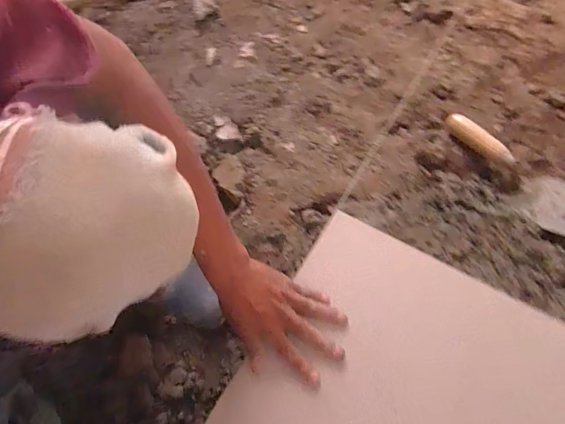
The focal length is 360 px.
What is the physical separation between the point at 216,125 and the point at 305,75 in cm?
20.6

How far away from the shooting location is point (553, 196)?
0.550m

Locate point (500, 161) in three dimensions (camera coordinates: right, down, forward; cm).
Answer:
(36.7, -8.6, 59.2)

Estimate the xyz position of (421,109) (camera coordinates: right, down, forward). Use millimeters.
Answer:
(258, -190, 658)

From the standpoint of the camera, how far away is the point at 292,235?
0.558m

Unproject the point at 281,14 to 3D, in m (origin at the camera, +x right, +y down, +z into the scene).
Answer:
(-0.001, -0.437, 0.801)

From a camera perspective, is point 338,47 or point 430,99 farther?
point 338,47

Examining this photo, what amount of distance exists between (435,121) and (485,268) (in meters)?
0.293

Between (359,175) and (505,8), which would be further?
(505,8)

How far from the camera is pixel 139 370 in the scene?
1.644 feet

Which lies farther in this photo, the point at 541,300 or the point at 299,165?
the point at 299,165

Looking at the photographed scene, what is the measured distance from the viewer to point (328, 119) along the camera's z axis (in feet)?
2.195

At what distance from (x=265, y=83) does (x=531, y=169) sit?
1.680 ft

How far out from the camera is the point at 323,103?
684 mm

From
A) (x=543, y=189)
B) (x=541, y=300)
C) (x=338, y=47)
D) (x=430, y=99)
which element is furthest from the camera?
(x=338, y=47)

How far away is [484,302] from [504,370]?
83 mm

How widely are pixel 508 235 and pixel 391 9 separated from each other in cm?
55.5

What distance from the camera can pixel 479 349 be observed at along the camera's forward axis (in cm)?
44.5

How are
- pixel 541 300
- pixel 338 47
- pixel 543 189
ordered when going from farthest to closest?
pixel 338 47
pixel 543 189
pixel 541 300

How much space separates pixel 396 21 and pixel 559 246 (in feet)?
1.806

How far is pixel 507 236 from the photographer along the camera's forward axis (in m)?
0.520

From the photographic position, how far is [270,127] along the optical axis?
683 mm

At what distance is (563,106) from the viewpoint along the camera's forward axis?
25.62 inches
